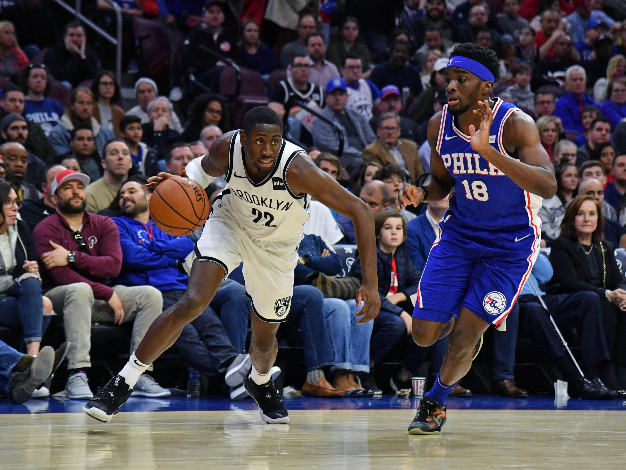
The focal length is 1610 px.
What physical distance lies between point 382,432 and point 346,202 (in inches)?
48.6

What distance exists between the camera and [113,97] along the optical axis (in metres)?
18.4

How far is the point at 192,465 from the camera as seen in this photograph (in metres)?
5.89

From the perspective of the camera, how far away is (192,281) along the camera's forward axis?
8.12 metres

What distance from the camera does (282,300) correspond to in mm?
8742

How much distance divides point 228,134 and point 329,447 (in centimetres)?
218

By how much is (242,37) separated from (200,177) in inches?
570

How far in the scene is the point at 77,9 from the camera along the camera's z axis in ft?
70.5

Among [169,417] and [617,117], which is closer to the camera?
[169,417]

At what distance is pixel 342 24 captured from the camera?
2573 centimetres

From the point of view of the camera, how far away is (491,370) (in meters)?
14.0

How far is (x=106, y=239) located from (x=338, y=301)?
6.30 ft

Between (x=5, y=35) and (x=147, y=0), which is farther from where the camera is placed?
(x=147, y=0)

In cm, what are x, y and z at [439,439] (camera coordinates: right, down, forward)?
(61, 99, 777)

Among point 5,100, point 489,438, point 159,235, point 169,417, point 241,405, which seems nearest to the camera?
point 489,438

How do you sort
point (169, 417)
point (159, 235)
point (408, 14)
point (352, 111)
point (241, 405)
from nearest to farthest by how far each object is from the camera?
point (169, 417), point (241, 405), point (159, 235), point (352, 111), point (408, 14)

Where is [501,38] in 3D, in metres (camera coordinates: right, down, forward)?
(3.15, -3.29, 26.89)

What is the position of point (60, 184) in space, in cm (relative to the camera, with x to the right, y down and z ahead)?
(-197, -40, 1258)

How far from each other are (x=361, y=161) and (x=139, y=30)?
16.0ft

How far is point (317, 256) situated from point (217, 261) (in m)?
5.07

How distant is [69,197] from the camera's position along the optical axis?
12578mm

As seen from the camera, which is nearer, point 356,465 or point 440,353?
point 356,465

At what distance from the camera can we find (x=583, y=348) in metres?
13.8
